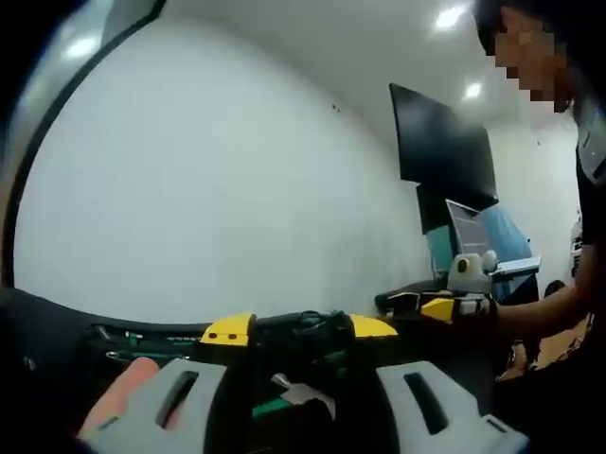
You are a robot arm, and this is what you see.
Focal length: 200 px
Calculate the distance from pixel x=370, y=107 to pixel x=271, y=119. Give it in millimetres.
1302
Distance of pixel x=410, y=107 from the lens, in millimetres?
561
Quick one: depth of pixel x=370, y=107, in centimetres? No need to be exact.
170
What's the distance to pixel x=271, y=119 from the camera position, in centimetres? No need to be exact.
94
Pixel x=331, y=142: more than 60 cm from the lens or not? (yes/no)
yes
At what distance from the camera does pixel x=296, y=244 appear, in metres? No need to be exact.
0.88
